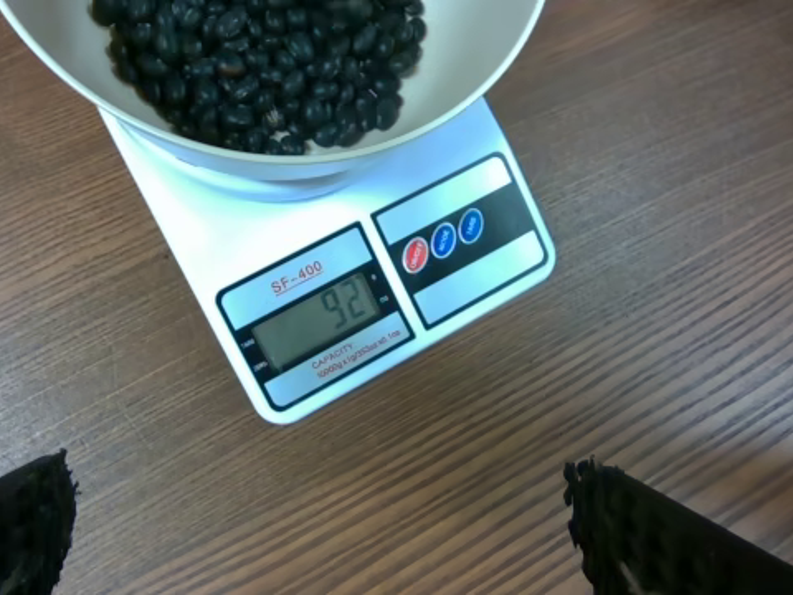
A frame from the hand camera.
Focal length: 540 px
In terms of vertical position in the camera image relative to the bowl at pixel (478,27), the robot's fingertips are further down.
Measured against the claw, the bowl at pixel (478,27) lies right.
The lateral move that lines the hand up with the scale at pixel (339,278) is 2 millimeters right.
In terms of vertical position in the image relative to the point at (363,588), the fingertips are further up.
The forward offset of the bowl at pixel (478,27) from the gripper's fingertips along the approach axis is 134 millimeters.
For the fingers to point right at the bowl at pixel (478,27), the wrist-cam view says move up.
